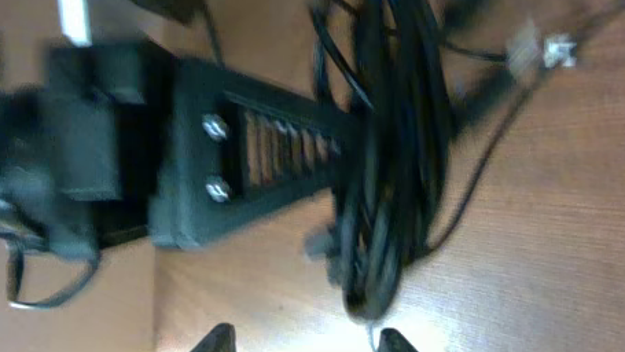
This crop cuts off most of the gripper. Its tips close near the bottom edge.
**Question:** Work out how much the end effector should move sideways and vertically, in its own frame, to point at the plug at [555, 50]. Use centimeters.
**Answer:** Right 12.8 cm, then up 3.9 cm

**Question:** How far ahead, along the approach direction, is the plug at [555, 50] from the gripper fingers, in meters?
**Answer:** 0.169 m

